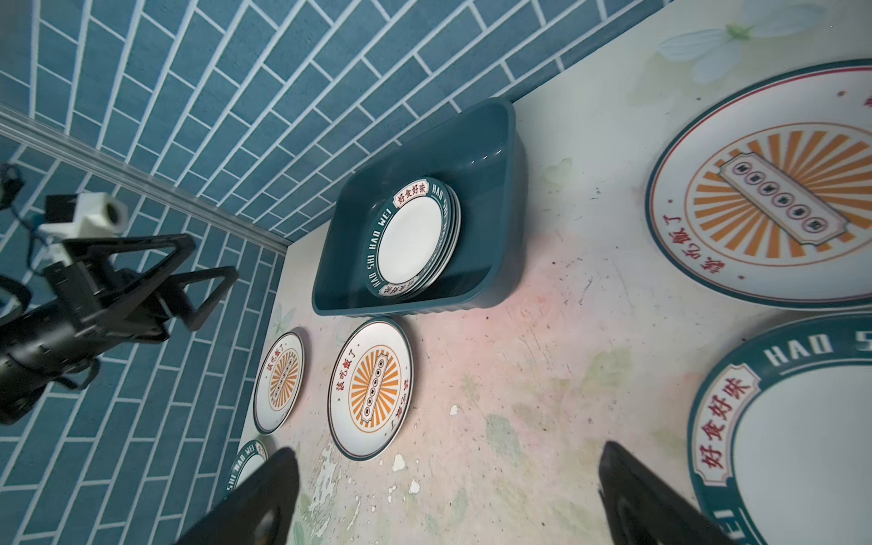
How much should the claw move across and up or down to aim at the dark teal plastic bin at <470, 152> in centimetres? right 4.6; up 4.8
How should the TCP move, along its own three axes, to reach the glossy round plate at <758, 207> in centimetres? right 25.0; up 3.1; forward 17.6
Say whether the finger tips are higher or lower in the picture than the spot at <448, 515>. higher
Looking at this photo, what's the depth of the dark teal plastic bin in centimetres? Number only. 44.3
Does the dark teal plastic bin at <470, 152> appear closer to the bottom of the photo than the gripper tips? no
